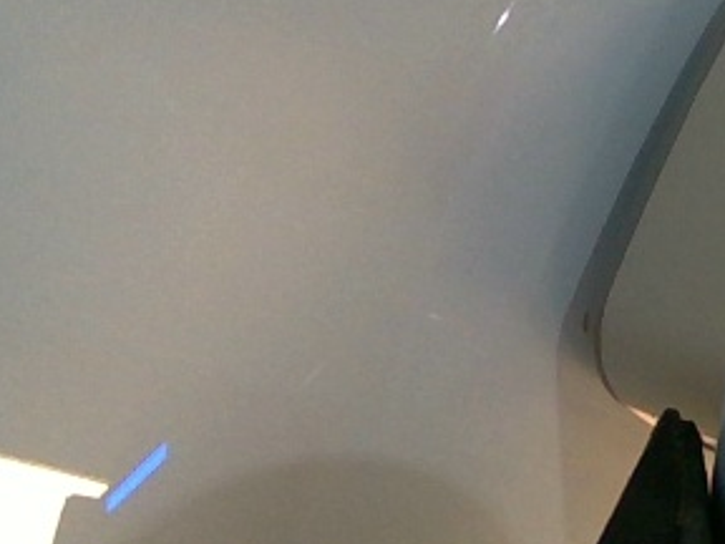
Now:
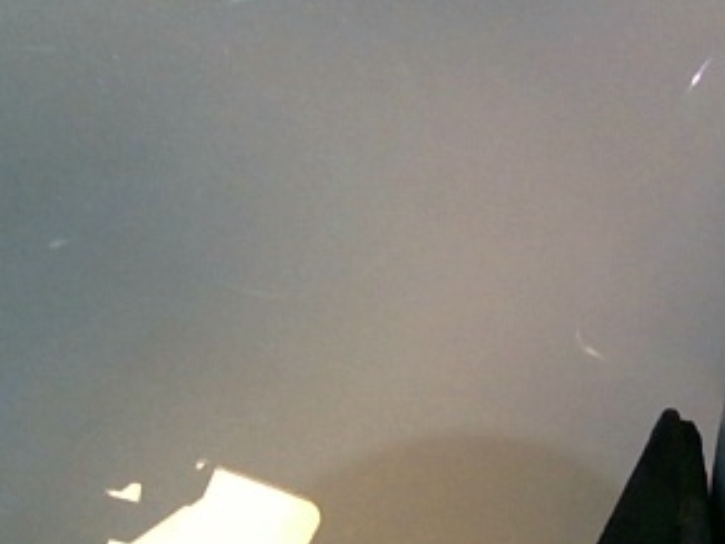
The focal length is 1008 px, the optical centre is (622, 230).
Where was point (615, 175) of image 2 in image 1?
[429, 129]
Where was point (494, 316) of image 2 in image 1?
[302, 280]
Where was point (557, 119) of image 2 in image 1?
[364, 71]
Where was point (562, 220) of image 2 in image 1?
[373, 177]
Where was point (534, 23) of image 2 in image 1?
out of view
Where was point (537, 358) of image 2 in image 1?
[351, 324]
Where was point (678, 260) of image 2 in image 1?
[498, 218]
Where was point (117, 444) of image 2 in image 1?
out of view
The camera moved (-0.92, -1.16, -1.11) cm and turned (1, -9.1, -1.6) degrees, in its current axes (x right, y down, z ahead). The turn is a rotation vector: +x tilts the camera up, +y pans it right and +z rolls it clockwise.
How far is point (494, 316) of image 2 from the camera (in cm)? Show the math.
Same point in image 1: (302, 280)
Lens distortion: small
Corrected for the turn = (302, 280) rotated by (-1, 9.1, 1.6) degrees = (469, 289)
Disparity in y = 289 - 316 = -27 px
Pixels from centre = 289 - 230 = 59 px
Depth = (focal length · move down - pixels from centre · move ahead) / disparity = (1008 · (-1.16) - 59 · (-1.11)) / (-27) = (-1169.28 - (-65.49)) / (-27) = -1103.79 / (-27) = 40.9 cm
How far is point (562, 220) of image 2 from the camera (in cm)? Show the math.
Same point in image 1: (373, 177)
Lens distortion: small
Corrected for the turn = (373, 177) rotated by (-1, 9.1, 1.6) degrees = (539, 191)
Disparity in y = 191 - 220 = -29 px
Pixels from centre = 191 - 230 = -39 px
Depth = (focal length · move down - pixels from centre · move ahead) / disparity = (1008 · (-1.16) - (-39) · (-1.11)) / (-29) = (-1169.28 - 43.29) / (-29) = -1212.57 / (-29) = 41.8 cm
